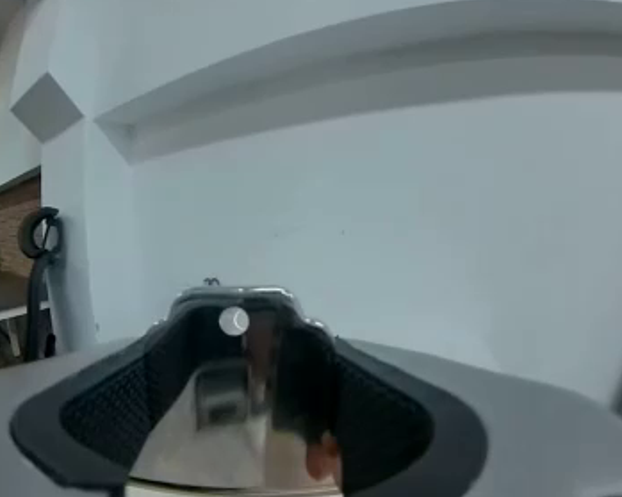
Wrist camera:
[request] Please tell me the depth of the point at (132, 191) as seen from the camera.
(1) 83.7 centimetres
(2) 180.8 centimetres
[reply] (1) 83.7 centimetres
[request] How far from the camera would you say the point at (122, 173) is?
(1) 124.5 centimetres
(2) 79.0 centimetres
[reply] (2) 79.0 centimetres
[request] distance from camera to the point at (382, 118)?
(1) 63.2 centimetres
(2) 22.2 centimetres
(3) 37.4 centimetres
[reply] (1) 63.2 centimetres
[request] Please report the distance between the lens and the point at (207, 36).
(1) 25.8 centimetres
(2) 104.9 centimetres
(3) 52.0 centimetres
[reply] (3) 52.0 centimetres
[request] Which object lies further away from the lens, the point at (145, 280) or the point at (245, 59)?
(1) the point at (145, 280)
(2) the point at (245, 59)
[reply] (1) the point at (145, 280)
[request] How far is the point at (330, 161) from me, looking through this camera?
(1) 129.1 centimetres
(2) 67.2 centimetres
[reply] (2) 67.2 centimetres
[request] Based on this photo, what's the distance between the point at (132, 191) and the point at (122, 173)?
(1) 3.8 centimetres
(2) 8.0 centimetres
[reply] (2) 8.0 centimetres
